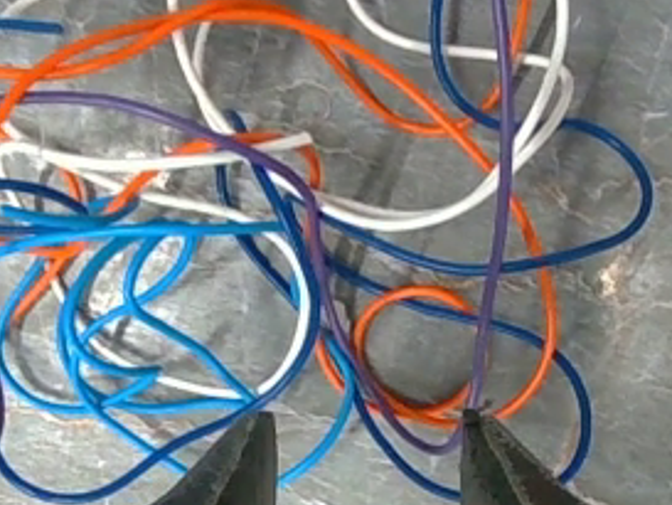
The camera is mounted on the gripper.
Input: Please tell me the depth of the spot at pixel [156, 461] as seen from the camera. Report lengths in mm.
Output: I'd say 202 mm.
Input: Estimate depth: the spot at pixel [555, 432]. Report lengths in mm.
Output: Looks like 187 mm.
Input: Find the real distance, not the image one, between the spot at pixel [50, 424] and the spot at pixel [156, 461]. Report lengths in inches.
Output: My estimate is 1.0 in.
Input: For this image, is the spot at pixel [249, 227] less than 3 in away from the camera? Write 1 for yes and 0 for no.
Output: 0
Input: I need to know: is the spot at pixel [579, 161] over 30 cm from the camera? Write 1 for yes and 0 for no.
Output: 0
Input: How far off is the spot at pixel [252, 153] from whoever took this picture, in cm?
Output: 18.2 cm, roughly.
